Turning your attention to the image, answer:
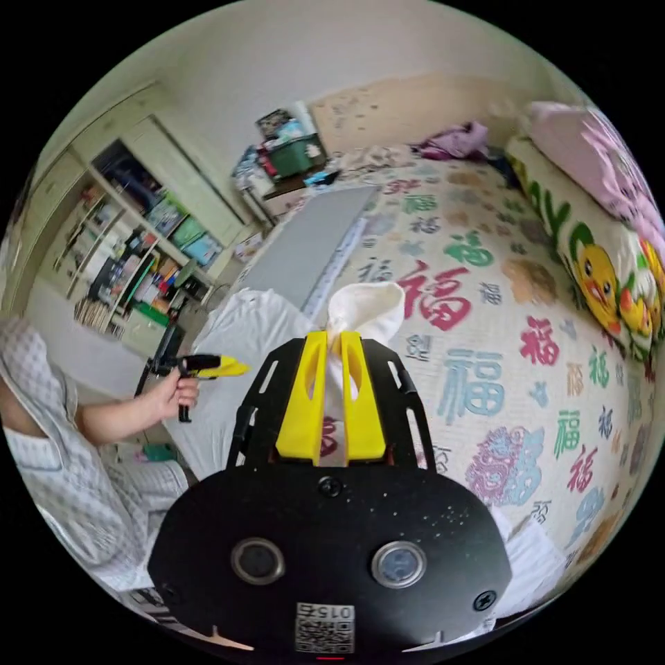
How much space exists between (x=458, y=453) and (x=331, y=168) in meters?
2.066

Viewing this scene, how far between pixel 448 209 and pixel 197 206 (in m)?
3.123

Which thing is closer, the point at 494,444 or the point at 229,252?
the point at 494,444

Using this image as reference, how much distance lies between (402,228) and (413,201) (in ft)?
0.863

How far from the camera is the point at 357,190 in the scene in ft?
3.595

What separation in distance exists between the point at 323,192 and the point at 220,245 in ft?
7.396

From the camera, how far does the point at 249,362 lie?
2.312 ft

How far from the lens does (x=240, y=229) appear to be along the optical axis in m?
2.729

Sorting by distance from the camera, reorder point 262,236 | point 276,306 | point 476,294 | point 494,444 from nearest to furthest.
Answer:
point 494,444 → point 476,294 → point 276,306 → point 262,236

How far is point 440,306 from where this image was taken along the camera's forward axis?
541 millimetres

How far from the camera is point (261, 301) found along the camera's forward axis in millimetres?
840

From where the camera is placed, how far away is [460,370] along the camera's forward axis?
1.453 ft

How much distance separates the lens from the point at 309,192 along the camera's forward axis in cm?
137.1

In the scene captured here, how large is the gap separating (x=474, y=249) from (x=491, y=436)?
631mm

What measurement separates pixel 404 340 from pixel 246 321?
66.2cm

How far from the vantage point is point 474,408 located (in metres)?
0.390

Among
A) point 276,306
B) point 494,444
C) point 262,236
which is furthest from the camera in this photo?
point 262,236

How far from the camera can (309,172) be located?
1.583 m

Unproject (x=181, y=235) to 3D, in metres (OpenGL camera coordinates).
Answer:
(-2.210, 1.511, -2.073)

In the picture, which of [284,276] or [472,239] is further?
[284,276]

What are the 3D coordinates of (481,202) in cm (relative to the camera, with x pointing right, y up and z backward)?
(73.4, 68.2, -65.9)

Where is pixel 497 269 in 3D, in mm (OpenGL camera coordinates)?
(563, 242, -512)

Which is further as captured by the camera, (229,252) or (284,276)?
(229,252)
